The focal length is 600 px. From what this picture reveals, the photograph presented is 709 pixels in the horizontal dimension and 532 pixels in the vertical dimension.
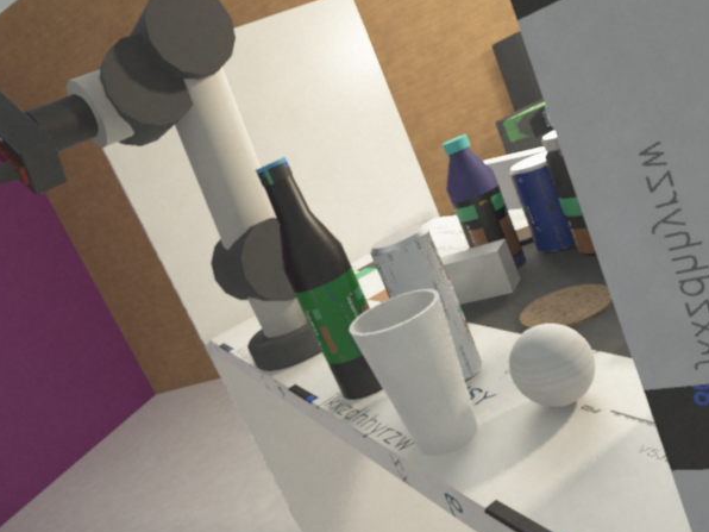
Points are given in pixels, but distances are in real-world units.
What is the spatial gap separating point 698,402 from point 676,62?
0.12 metres

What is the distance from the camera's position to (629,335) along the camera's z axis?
0.21 m

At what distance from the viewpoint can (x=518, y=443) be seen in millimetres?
392

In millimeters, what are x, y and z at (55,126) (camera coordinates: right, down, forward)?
(-317, -147, 632)

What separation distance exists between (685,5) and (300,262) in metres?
0.39

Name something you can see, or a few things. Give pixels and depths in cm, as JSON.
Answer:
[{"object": "bottle", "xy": [320, 281], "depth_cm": 53.1}, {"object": "cup", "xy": [419, 369], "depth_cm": 39.3}, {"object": "block", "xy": [482, 271], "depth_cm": 66.0}, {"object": "coaster", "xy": [568, 306], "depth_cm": 55.1}]

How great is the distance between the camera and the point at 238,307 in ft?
3.49

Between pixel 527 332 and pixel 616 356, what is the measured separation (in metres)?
0.09

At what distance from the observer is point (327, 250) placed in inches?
20.96

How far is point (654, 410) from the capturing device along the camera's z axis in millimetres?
218

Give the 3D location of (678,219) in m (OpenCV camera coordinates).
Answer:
(0.103, -0.015, 0.190)

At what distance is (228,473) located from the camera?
251.5cm

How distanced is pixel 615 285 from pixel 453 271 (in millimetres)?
469

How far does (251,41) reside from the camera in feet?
3.51

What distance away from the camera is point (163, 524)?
7.642 ft
